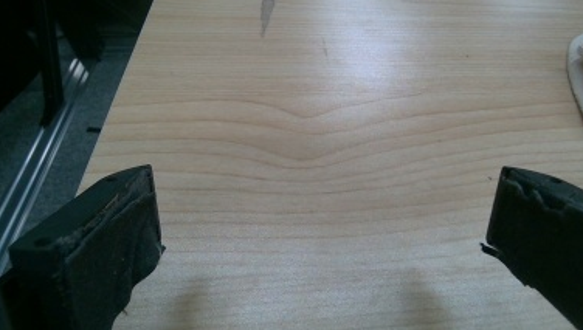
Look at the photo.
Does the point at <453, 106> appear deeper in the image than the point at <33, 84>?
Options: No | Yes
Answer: No
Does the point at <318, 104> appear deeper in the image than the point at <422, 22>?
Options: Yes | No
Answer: No
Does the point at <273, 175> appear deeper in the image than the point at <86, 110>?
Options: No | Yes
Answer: No
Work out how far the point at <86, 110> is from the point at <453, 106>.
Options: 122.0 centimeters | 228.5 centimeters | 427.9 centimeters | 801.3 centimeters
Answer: 122.0 centimeters
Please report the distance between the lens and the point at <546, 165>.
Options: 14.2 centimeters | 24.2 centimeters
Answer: 14.2 centimeters
